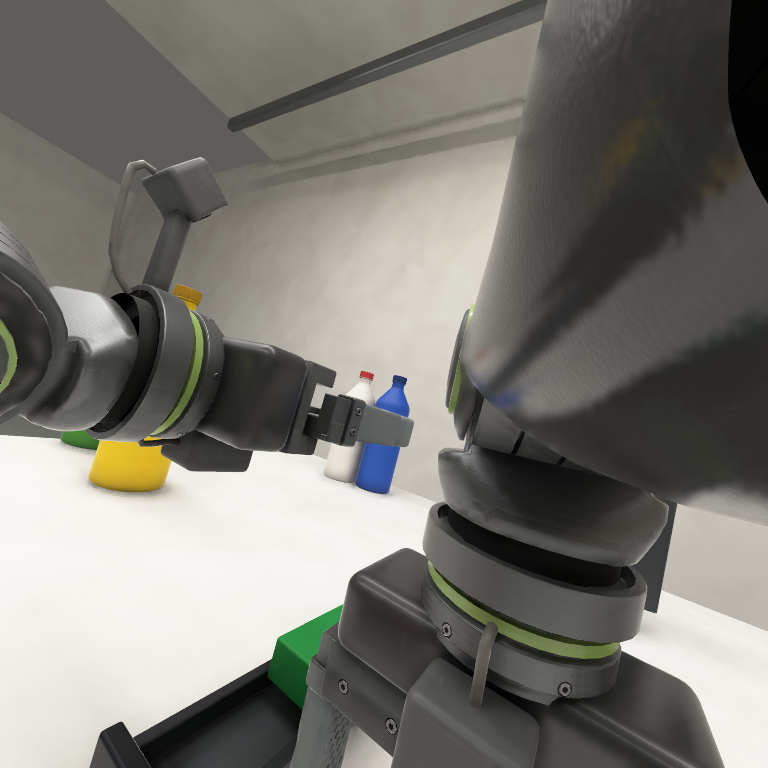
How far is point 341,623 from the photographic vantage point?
133 mm

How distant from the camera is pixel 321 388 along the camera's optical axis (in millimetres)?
2617

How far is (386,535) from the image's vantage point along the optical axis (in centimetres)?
66.6

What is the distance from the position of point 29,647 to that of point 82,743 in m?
0.09

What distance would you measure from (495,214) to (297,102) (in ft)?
5.24

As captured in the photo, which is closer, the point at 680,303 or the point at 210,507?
the point at 680,303

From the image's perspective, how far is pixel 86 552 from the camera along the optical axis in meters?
0.37

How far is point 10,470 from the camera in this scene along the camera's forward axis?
51.7cm

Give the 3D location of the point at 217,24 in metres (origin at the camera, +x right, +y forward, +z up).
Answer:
(-1.073, 2.286, 2.318)

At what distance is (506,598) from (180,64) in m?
3.89

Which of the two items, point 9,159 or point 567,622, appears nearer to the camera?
point 567,622

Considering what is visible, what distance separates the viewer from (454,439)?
2.02 m

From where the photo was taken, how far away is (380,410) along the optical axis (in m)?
0.21

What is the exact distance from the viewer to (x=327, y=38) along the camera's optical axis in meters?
2.19

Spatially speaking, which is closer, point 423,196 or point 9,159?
point 423,196

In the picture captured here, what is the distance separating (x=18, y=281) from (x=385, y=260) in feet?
8.56

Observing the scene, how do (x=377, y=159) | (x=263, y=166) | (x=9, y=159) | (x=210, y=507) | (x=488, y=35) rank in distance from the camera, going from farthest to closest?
1. (x=9, y=159)
2. (x=263, y=166)
3. (x=377, y=159)
4. (x=488, y=35)
5. (x=210, y=507)

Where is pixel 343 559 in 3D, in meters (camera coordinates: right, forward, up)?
(-0.059, 0.514, -0.254)

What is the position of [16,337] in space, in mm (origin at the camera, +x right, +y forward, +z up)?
(-106, 102, 13)

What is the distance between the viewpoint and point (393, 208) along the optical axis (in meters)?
2.63

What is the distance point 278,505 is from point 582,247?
2.380 ft

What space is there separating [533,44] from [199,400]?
2.72 metres

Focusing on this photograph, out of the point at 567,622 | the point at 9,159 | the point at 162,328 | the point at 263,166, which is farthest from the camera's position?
the point at 9,159
